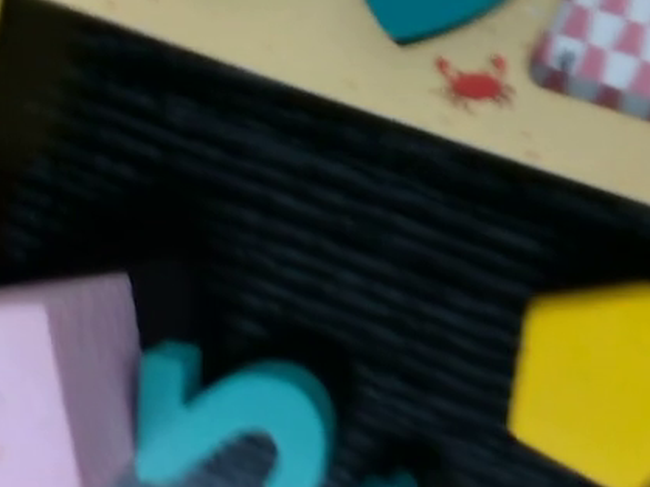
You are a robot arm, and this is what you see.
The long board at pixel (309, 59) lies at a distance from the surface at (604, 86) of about four centimetres.
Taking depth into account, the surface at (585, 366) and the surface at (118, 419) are seven centimetres apart.
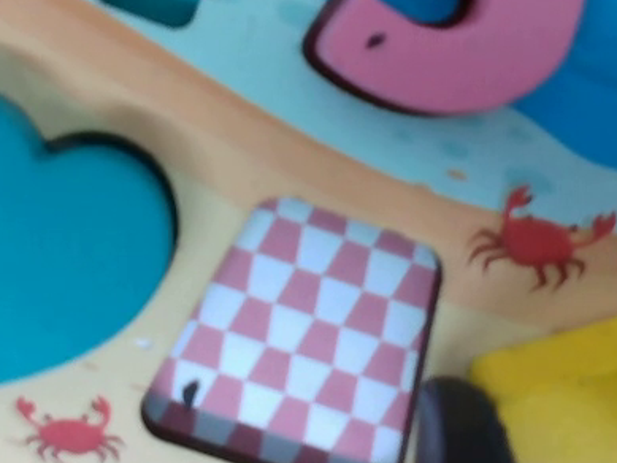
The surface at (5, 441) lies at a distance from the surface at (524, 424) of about five centimetres.
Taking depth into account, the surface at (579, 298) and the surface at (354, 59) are four centimetres apart.
